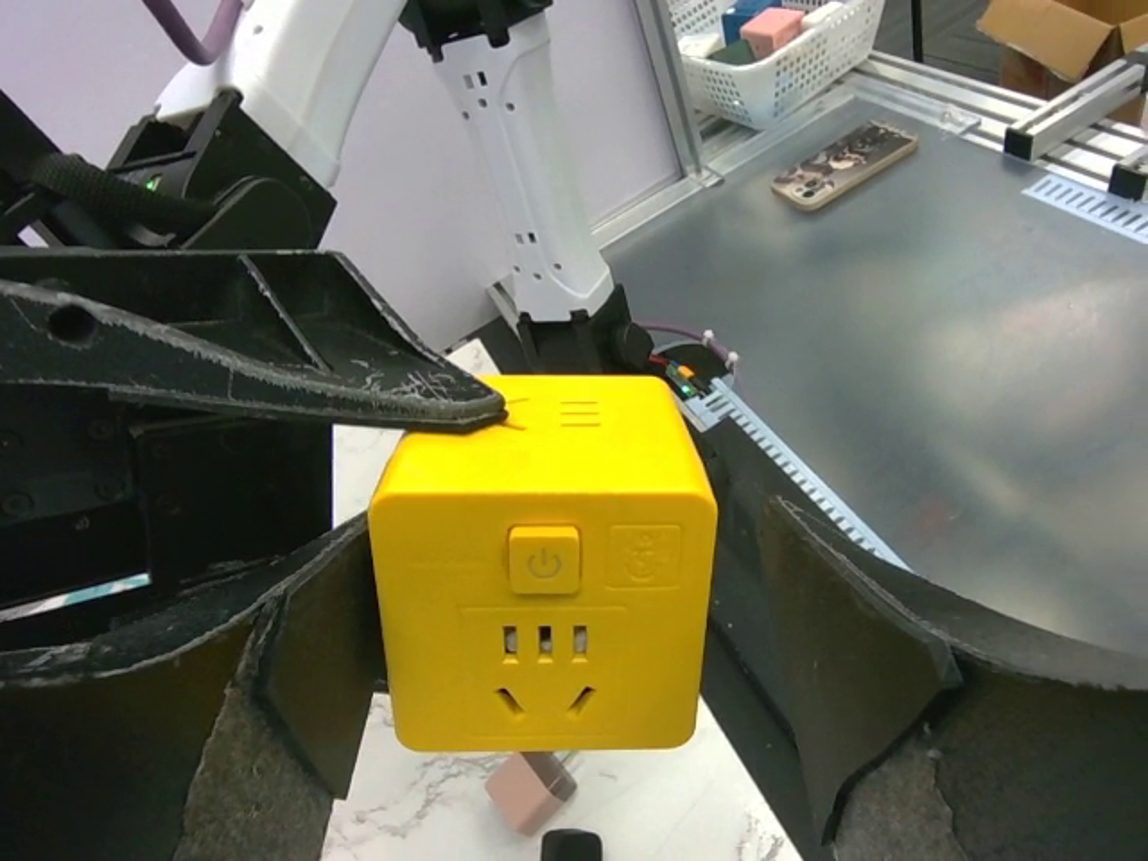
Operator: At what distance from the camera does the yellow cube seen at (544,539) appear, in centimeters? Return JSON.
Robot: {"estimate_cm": 12}
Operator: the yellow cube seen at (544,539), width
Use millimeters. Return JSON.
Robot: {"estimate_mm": 57}
